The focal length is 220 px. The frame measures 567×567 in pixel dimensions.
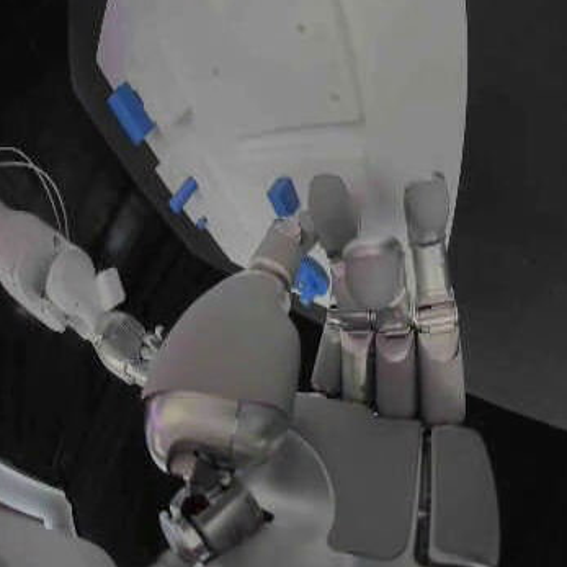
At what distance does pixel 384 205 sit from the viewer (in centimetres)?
12.3

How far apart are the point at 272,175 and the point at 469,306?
182 millimetres

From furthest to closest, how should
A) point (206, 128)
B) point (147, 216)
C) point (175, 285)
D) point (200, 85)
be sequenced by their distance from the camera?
point (175, 285), point (147, 216), point (206, 128), point (200, 85)

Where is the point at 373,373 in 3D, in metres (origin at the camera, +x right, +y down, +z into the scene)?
(0.039, 0.032, 0.090)

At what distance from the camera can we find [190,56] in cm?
11.5

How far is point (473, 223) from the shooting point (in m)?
0.10

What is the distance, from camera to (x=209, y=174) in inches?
8.61

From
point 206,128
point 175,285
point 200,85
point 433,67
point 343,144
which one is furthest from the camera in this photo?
point 175,285

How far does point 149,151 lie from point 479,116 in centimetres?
41.1

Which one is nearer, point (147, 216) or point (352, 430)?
point (352, 430)

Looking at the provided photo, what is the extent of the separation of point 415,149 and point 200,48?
140 millimetres

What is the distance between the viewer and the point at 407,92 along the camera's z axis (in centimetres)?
7.1

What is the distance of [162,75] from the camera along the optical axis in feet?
0.45

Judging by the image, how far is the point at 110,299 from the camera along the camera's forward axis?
283 millimetres

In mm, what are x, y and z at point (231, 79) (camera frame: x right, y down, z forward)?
(-34, -100, 112)

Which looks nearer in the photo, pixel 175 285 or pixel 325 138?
pixel 325 138

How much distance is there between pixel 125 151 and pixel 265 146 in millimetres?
464

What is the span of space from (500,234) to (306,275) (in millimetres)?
177

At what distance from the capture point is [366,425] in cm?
7.2

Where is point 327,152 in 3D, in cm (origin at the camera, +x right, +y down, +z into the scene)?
(2.6, -6.2, 12.1)

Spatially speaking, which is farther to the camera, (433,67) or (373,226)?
(373,226)

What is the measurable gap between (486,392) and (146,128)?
51.8 centimetres

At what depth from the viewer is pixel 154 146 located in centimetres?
26.8
